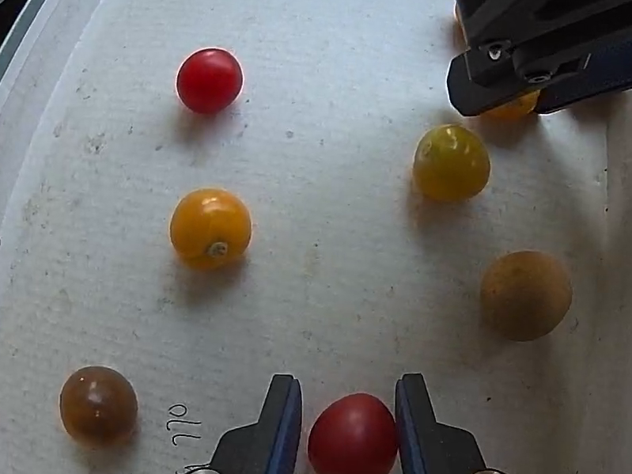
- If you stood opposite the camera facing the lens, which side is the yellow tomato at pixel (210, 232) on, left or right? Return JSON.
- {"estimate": "right"}
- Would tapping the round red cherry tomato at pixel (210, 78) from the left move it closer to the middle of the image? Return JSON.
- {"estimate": "yes"}
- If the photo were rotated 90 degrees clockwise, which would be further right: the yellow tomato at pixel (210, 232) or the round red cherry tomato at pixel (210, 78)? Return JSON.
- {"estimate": "the round red cherry tomato"}
